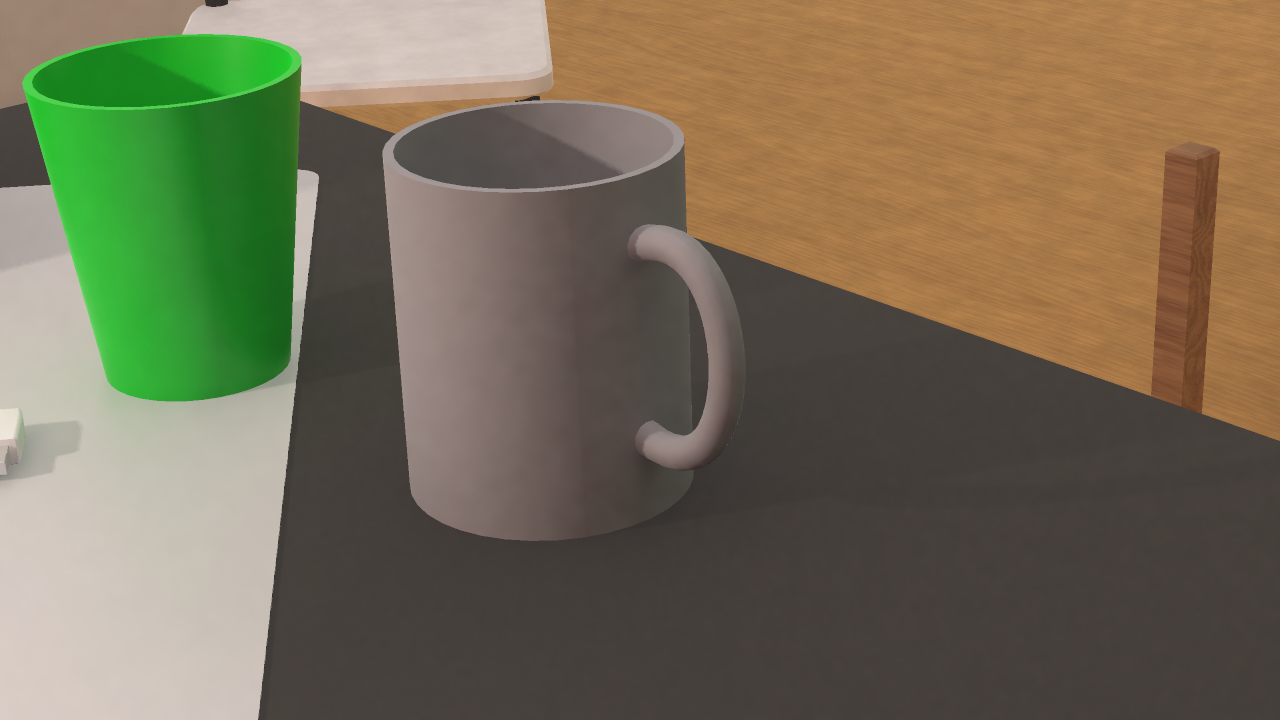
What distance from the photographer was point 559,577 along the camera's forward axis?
0.621 meters

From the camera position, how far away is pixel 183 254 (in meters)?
0.712

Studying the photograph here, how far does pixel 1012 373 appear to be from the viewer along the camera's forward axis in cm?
73.8

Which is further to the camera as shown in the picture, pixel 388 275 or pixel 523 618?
pixel 388 275

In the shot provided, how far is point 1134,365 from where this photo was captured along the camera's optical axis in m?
2.841

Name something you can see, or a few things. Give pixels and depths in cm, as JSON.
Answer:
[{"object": "mug", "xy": [553, 318], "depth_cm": 61.5}]

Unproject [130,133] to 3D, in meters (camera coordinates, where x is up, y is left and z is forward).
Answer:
(0.069, 0.156, 0.690)

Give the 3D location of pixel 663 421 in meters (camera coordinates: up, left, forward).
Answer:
(-0.018, -0.007, 0.645)

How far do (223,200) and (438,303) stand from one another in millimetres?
119

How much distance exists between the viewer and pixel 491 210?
23.77 inches

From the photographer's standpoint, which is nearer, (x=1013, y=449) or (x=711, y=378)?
(x=711, y=378)

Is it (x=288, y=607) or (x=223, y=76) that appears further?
(x=223, y=76)

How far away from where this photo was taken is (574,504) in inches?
25.11

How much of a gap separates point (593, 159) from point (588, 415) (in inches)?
3.61

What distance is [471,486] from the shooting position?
0.641 meters

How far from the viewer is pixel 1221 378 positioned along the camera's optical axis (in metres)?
2.795

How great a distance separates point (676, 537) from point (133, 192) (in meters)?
0.205

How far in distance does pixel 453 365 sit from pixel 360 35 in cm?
209.3
